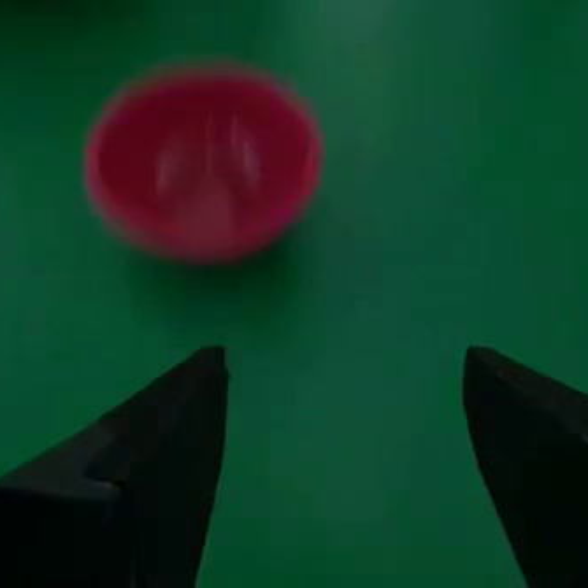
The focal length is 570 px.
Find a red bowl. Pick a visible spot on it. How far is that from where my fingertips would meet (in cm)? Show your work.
Where the fingertips would meet: at (355, 376), depth ≈ 11.0 cm
Red bowl: at (202, 160), depth ≈ 34.0 cm
Forward = object depth - fingertip depth = 34.0 - 11.0 = 23.0 cm
Right of the fingertips ≈ -7.0 cm
Down from the fingertips ≈ -8.9 cm
Distance = √(forward² + right² + down²) = √(23.0² + (-7.0)² + (-8.9)²) = 25.6 cm
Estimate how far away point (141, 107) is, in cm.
31.2
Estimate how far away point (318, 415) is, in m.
0.28
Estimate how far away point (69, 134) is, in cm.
36.4
